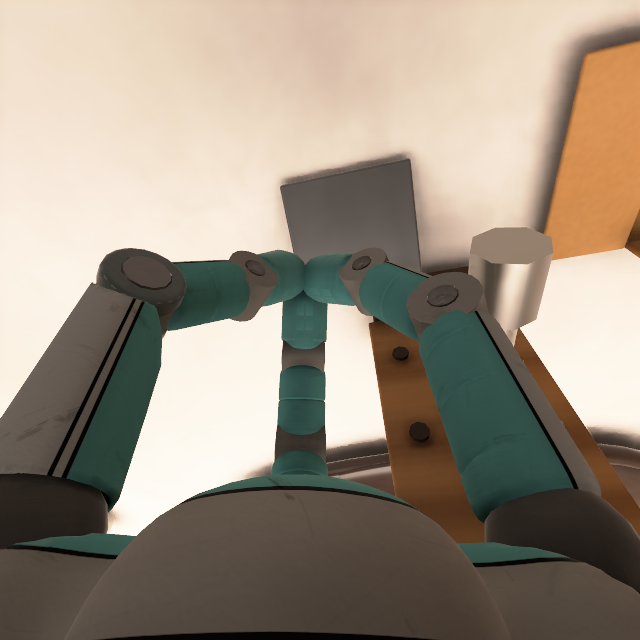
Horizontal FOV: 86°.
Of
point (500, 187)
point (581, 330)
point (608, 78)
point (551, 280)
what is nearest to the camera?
point (608, 78)

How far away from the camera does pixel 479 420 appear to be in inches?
2.72

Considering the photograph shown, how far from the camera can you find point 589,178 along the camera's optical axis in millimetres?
221

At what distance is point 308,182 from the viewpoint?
0.768 feet

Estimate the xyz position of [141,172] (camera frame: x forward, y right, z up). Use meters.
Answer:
(0.238, -0.124, 0.103)

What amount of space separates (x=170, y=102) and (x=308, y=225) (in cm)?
11.2

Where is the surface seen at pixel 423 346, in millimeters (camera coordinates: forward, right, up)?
(95, 29, -7)

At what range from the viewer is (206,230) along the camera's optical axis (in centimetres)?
26.5

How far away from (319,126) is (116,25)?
0.122m

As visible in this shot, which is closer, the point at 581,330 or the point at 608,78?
the point at 608,78

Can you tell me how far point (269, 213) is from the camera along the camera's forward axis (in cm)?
25.6

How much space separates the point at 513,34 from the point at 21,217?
1.150 feet

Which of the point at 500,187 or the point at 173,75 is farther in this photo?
the point at 500,187

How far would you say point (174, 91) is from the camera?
0.207 metres

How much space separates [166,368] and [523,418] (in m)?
0.367

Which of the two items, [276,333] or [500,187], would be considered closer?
[500,187]

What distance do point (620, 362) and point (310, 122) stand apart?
0.390 m

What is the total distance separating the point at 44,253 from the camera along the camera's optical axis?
0.916ft

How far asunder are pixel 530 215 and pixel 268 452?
1.366ft

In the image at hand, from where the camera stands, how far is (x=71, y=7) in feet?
0.602

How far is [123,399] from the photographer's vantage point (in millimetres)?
69

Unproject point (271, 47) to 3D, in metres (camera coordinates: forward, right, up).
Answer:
(0.194, -0.027, 0.154)

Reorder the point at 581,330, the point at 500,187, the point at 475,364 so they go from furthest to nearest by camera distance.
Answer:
the point at 581,330 > the point at 500,187 > the point at 475,364
